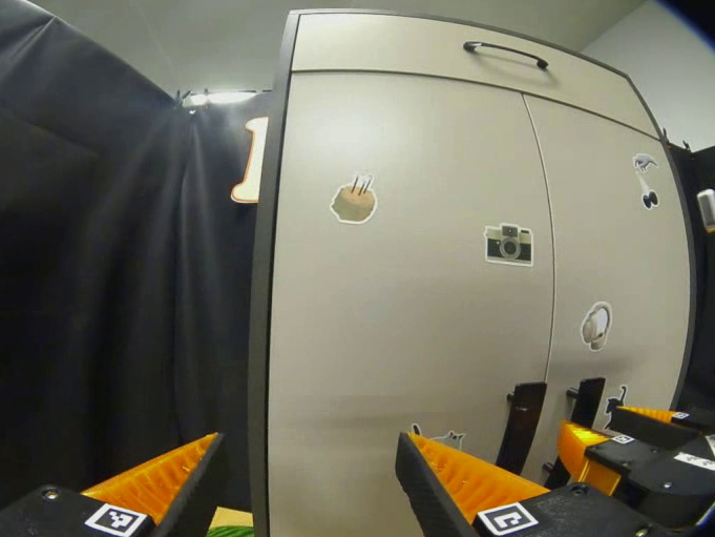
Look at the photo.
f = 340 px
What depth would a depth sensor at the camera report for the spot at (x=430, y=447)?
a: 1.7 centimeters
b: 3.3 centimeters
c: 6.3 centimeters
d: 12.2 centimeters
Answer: d
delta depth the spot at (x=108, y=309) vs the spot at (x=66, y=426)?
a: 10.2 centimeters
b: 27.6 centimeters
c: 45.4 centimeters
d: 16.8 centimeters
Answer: d
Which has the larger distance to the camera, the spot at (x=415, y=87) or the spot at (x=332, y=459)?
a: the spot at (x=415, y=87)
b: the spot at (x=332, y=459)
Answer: a
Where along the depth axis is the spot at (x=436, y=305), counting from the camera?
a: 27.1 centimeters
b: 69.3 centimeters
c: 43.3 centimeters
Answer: a
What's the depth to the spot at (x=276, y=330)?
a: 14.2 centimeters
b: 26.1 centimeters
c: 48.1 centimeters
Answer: b
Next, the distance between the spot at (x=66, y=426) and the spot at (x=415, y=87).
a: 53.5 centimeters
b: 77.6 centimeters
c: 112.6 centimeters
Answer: b
